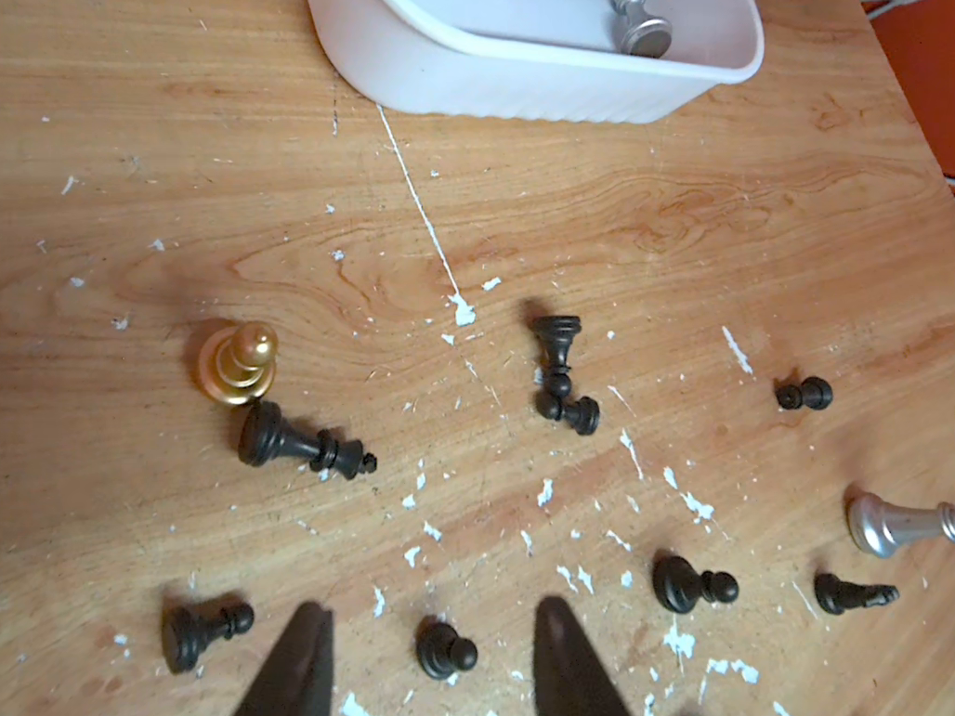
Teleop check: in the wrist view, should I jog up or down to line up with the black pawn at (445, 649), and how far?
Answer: down: 10.5 cm
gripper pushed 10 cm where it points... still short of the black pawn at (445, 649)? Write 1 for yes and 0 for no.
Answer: 0
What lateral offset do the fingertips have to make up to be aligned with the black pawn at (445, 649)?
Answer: right: 0.5 cm
